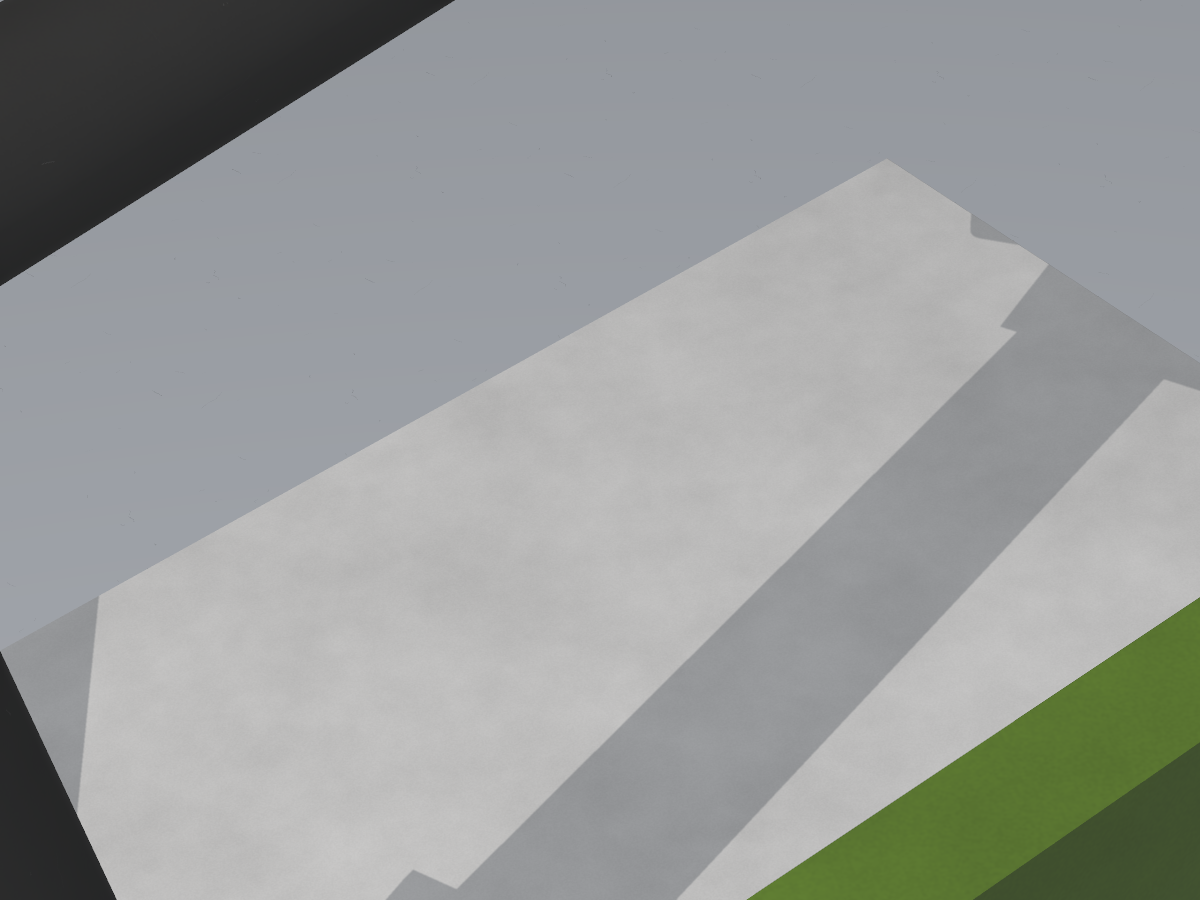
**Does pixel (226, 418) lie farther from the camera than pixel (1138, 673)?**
yes

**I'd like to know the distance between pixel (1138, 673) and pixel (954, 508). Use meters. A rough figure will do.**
0.8 m

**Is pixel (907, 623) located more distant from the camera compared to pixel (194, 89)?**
yes

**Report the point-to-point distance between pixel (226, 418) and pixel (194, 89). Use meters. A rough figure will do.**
1.9 m

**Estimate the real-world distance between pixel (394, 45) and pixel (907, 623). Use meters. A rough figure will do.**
1.9 m

